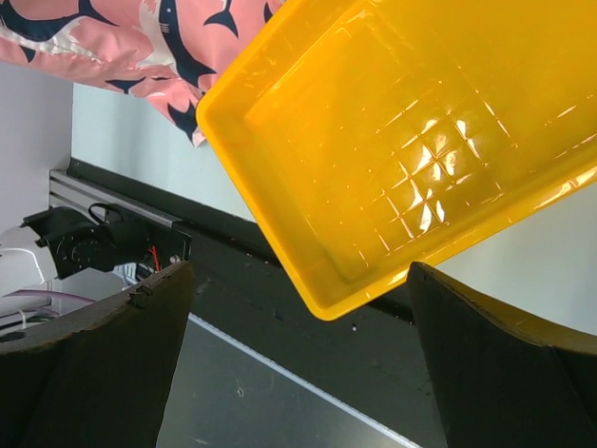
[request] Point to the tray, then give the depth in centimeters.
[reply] (x=394, y=140), 34 cm
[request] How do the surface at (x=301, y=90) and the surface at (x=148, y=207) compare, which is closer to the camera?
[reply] the surface at (x=301, y=90)
